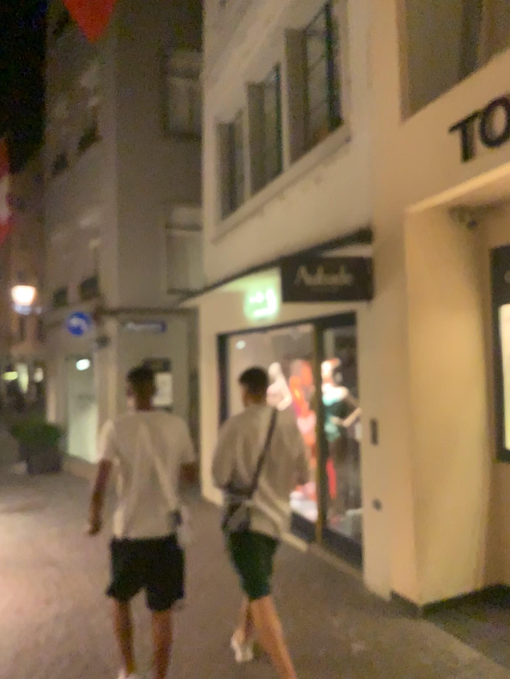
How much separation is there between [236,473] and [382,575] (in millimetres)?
2076

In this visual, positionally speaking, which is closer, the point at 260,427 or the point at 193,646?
the point at 260,427

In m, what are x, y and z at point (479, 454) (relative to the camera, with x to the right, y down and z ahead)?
(1.66, 0.85, 4.38)

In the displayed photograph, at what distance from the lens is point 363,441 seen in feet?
15.9

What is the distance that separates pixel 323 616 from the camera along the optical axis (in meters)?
4.16

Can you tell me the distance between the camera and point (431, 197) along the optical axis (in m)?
3.93

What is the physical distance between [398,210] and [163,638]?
3193mm

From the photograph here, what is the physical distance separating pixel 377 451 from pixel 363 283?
4.38 ft

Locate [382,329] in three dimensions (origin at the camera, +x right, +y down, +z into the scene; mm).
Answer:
(983, -74, 4567)

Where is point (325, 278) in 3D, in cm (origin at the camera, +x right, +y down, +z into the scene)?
(55, -48, 463)

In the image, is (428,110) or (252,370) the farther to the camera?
(428,110)

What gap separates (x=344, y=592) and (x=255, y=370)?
7.42 ft

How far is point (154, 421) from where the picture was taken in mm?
3174

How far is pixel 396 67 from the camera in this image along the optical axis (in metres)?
4.27

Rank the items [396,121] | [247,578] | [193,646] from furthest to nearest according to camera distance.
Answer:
[396,121], [193,646], [247,578]

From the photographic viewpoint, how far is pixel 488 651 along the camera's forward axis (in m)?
3.56

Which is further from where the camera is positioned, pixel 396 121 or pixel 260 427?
pixel 396 121

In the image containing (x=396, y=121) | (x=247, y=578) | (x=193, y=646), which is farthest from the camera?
(x=396, y=121)

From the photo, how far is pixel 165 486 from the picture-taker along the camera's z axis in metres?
3.16

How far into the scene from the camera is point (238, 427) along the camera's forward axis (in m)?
3.30

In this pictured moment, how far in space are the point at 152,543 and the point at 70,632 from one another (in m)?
1.52

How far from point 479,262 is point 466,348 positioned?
663mm

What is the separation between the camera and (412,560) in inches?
167
